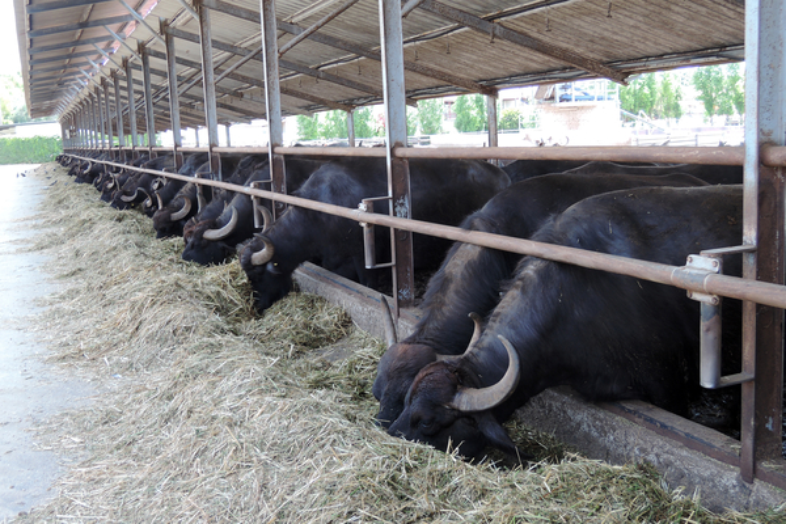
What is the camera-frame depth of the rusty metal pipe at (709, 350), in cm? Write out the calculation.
Opposite edges: (710, 304), (710, 388)
Real span parallel to the image plane ≈ 29.4 cm
Apparent span = 388 - 304 = 84 px
Focal length ≈ 650 px
Distance from the camera = focal length × real span / apparent span = 650 × 29.4 / 84 = 227.5 cm
